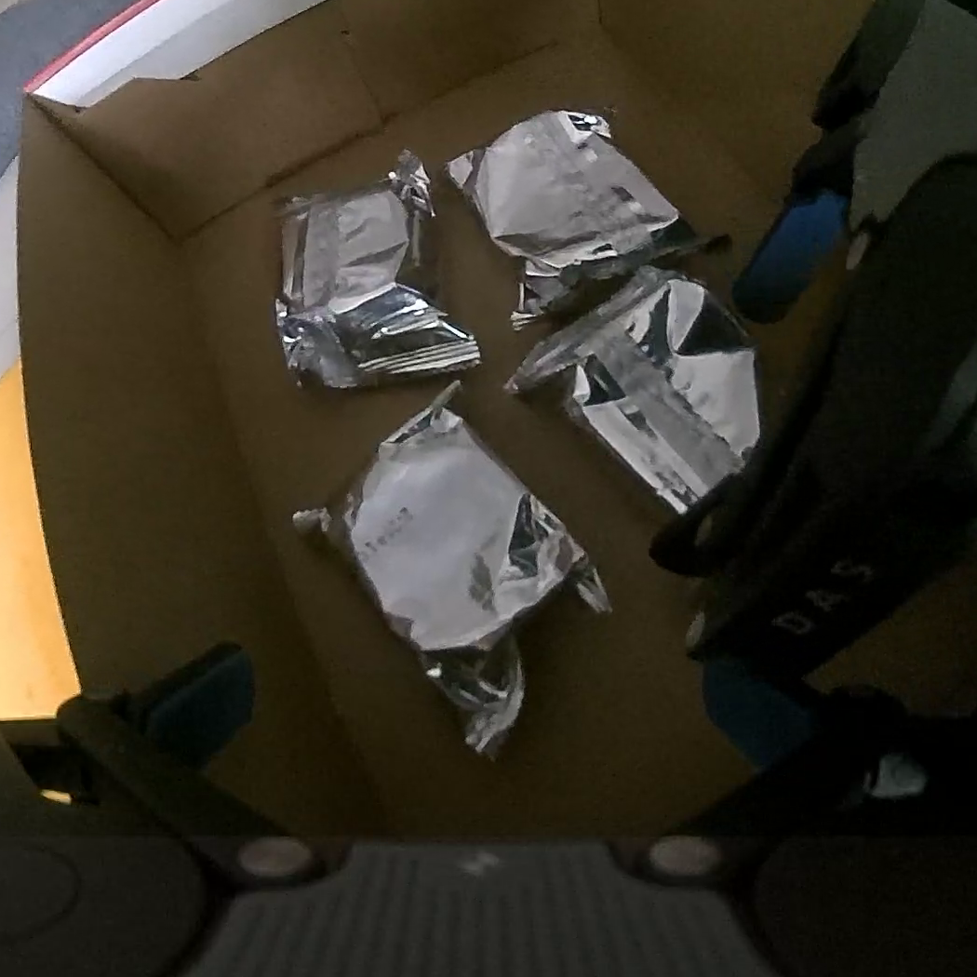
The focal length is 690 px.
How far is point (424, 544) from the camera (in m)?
0.193
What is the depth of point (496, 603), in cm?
18.3
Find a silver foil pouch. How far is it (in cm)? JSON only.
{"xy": [661, 365], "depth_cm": 19.6}
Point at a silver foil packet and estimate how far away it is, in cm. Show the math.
Location: (356, 314)
Edge pixels: (275, 307), (429, 261)
Size in pixels = sqrt((429 - 275)^2 + (307 - 261)^2) = 161 px
Actual size ≈ 5.6 cm
Depth = focal length * actual size / size in pixels = 690 * 5.6 / 161 = 24.0 cm
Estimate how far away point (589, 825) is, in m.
0.184
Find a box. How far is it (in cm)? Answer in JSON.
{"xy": [692, 16], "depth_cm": 19.9}
